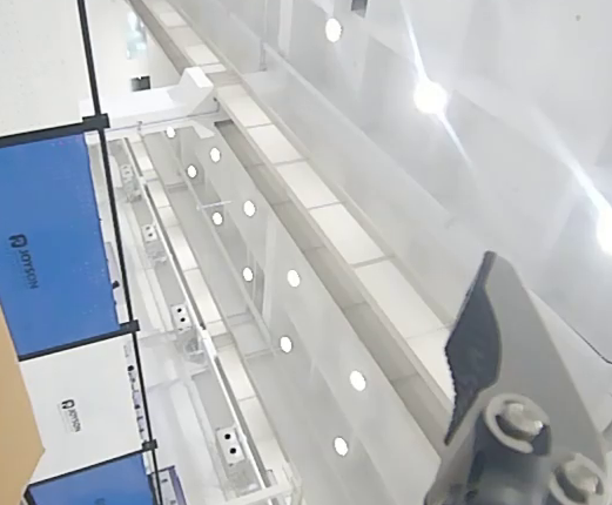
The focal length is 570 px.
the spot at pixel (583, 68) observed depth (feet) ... 16
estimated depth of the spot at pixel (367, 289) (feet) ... 22
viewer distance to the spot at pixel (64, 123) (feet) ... 8
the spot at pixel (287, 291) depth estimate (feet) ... 27
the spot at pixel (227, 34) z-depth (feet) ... 30
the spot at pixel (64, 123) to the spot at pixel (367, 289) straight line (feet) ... 16
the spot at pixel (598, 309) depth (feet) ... 17
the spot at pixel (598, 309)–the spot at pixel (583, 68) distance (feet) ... 7
